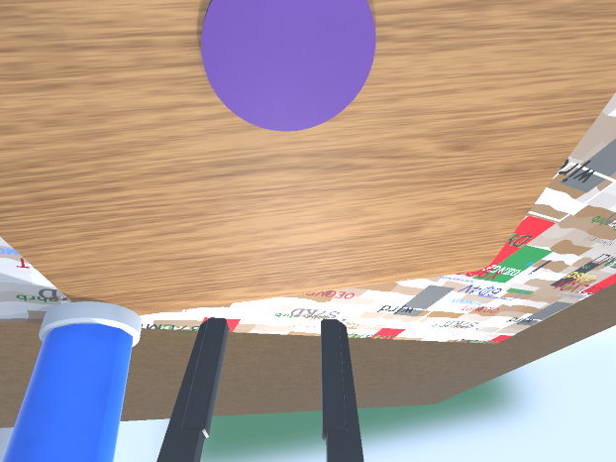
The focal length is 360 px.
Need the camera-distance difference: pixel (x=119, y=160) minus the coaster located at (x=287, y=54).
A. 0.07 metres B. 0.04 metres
B
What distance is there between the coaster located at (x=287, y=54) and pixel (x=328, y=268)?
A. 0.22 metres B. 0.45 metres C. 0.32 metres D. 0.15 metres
A
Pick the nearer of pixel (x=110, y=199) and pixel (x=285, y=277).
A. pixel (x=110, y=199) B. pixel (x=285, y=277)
A
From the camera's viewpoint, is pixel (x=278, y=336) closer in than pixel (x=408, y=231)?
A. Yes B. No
B
